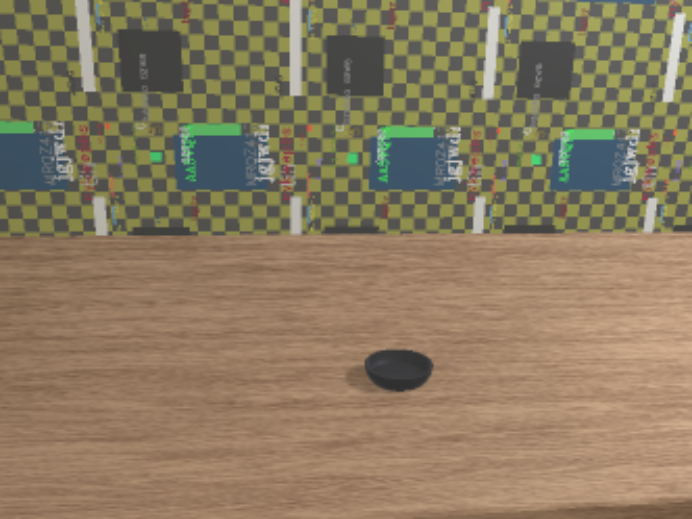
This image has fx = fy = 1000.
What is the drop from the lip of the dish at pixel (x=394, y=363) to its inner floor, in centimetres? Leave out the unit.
0.9
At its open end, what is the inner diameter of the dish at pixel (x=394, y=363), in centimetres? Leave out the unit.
4.8
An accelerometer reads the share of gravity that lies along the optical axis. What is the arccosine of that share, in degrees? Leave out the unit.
69
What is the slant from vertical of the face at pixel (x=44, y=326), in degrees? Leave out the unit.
90
